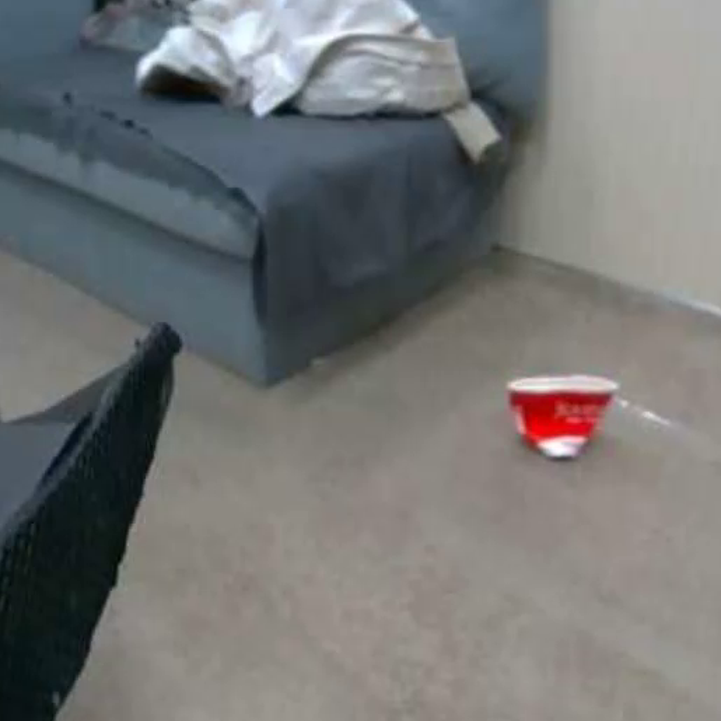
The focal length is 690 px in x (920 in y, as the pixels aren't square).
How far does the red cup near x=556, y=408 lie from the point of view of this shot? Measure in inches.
39.0 in.
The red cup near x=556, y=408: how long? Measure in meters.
0.125 m.
